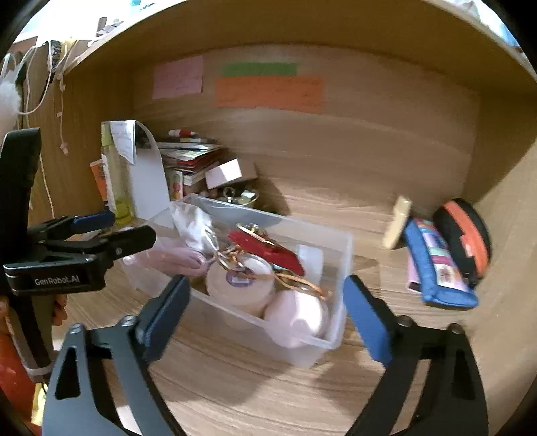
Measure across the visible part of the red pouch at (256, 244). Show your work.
Actual size ≈ 7.5 cm
Opposite edges: (229, 232), (301, 264)
Size in pixels = sqrt((301 - 229)^2 + (264 - 232)^2) = 79 px
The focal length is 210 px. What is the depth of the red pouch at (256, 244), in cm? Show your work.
Distance from the camera = focal length * actual size / size in pixels = 210 * 7.5 / 79 = 19.9 cm
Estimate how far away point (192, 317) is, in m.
0.207
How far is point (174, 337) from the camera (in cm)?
19.1
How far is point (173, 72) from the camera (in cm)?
33.5
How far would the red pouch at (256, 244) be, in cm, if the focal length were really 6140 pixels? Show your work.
Distance from the camera = focal length * actual size / size in pixels = 6140 * 7.5 / 79 = 582.9 cm
